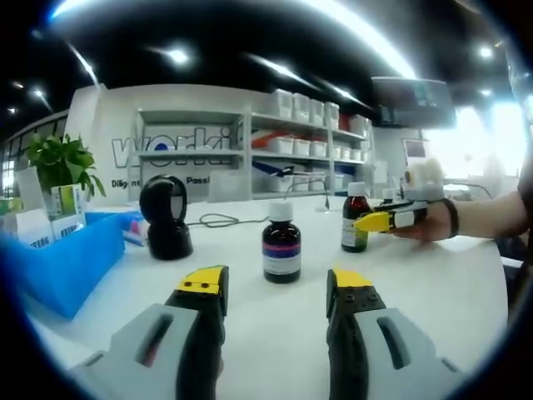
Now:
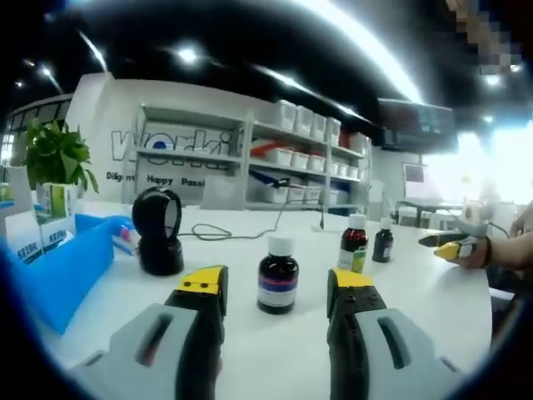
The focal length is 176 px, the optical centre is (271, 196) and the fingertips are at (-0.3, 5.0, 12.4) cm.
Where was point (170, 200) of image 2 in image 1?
[174, 185]
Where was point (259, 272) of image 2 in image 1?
[263, 241]
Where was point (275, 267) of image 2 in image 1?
[277, 234]
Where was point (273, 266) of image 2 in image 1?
[275, 233]
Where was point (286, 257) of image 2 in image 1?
[287, 222]
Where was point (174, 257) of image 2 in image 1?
[182, 241]
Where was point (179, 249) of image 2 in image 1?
[187, 232]
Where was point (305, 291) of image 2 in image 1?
[309, 261]
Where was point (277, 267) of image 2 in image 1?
[280, 233]
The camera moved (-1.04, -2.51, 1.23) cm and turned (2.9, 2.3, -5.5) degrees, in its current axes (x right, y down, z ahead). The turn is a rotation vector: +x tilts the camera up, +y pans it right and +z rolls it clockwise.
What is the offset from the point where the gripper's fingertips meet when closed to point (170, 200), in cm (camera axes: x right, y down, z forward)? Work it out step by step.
Match in image 1: (174, 185)
Lens distortion: too large to triangulate
Depth by eye: about 24.8 cm
Right of the camera: about -16.2 cm
Down from the camera: about 0.6 cm
From the fingertips = (right, down, depth) - fingertips = (-16.2, 0.6, 24.8) - (-0.3, 5.0, 12.4) = (-15.9, -4.4, 12.4) cm
Between the fingers? no
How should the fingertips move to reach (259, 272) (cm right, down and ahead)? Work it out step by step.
Match in image 1: (263, 241)
Lens distortion: too large to triangulate
Depth by eye: about 18.8 cm
Right of the camera: about -1.4 cm
Down from the camera: about 8.6 cm
From the fingertips = (right, down, depth) - fingertips = (-1.4, 8.6, 18.8) - (-0.3, 5.0, 12.4) = (-1.1, 3.6, 6.4) cm
Between the fingers? no
